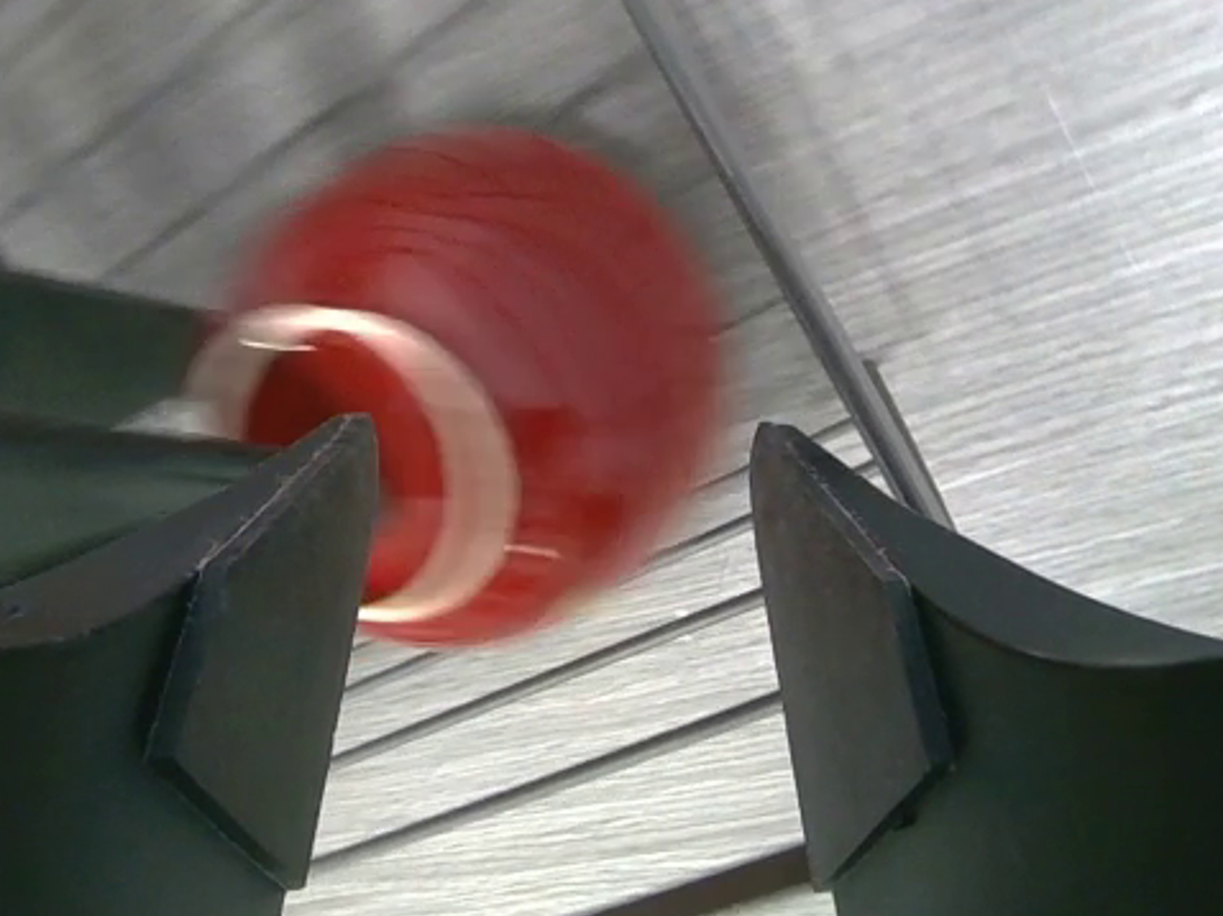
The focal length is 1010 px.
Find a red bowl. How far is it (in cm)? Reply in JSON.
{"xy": [487, 292], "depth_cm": 18.0}
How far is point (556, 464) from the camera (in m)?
0.178
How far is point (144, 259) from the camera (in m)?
0.288
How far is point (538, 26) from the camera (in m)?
0.238
